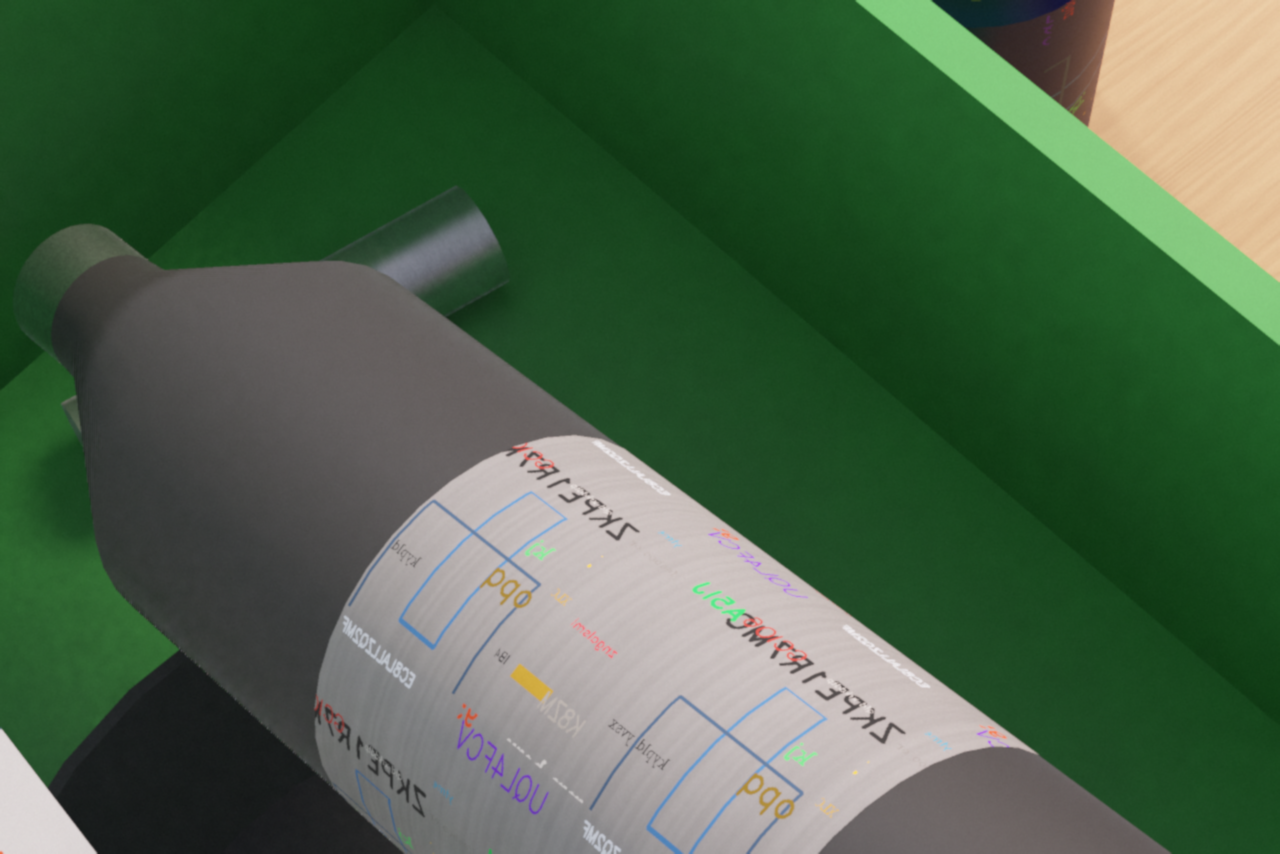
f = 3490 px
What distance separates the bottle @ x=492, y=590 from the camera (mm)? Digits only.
636
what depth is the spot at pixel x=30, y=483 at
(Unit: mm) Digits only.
850
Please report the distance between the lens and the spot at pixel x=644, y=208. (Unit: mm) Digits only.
876
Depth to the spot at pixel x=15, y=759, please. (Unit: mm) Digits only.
684
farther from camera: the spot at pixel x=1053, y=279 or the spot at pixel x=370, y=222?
spot at pixel x=370, y=222
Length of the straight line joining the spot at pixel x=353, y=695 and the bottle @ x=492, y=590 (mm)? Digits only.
36
